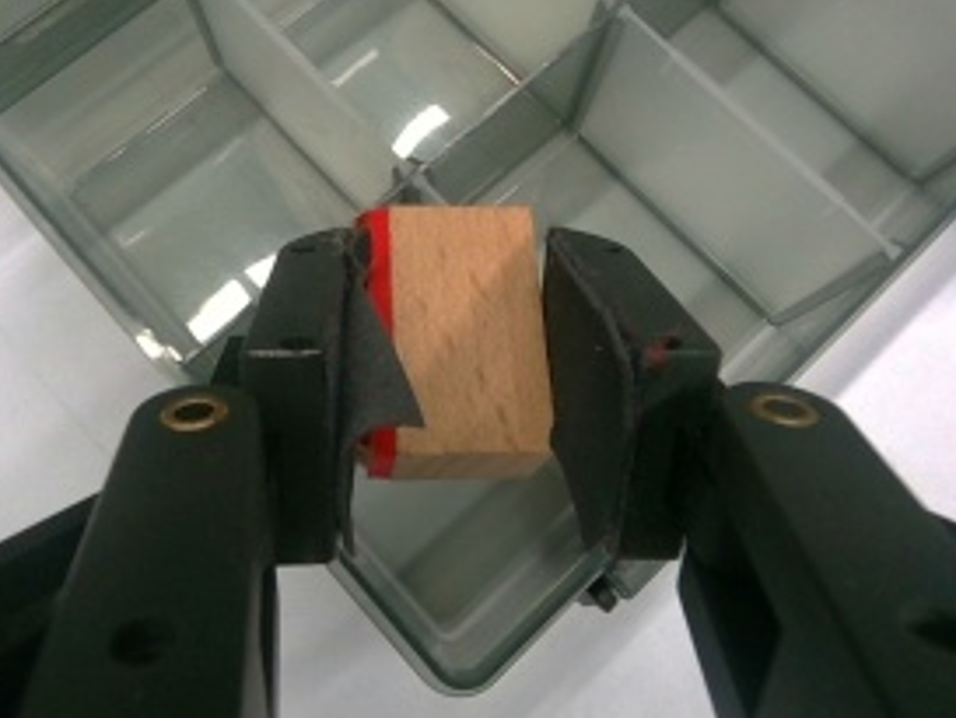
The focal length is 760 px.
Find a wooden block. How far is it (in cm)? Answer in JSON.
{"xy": [463, 344], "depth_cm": 9.6}
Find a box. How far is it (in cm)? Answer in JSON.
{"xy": [649, 117], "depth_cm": 14.6}
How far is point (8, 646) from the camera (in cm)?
6.3
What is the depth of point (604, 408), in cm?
8.3
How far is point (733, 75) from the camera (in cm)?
17.7
